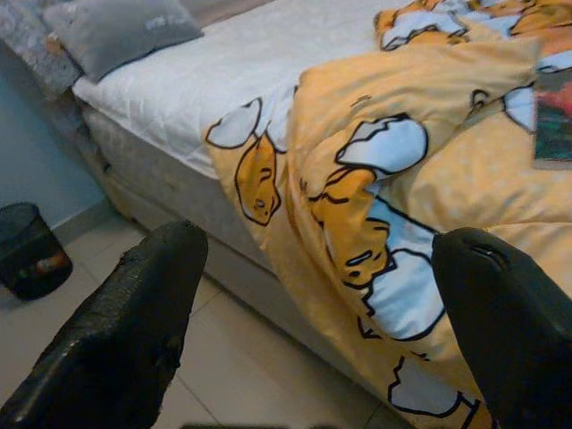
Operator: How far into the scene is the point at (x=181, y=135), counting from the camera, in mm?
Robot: That's 743 millimeters.
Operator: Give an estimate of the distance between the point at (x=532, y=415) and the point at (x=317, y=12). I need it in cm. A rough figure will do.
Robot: It's about 128 centimeters.
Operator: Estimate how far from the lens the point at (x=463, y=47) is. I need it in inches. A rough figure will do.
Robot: Close to 21 inches.
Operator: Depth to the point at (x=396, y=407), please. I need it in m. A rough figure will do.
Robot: Roughly 0.55 meters from the viewpoint.
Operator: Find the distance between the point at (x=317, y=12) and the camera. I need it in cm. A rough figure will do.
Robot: The camera is 114 centimeters from the point at (x=317, y=12).
